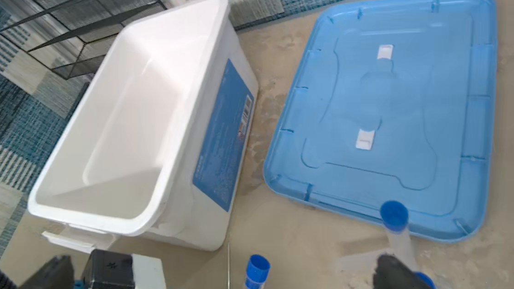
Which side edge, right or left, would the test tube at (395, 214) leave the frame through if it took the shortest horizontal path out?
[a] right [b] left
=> a
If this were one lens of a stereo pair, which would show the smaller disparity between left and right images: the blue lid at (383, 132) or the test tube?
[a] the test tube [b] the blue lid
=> b
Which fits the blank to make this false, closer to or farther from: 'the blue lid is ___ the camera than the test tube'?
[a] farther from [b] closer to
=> b
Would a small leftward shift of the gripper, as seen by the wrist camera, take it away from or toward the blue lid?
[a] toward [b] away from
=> b
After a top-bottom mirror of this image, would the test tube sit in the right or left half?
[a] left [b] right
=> b
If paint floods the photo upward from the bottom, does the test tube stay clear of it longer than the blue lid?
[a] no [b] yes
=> a
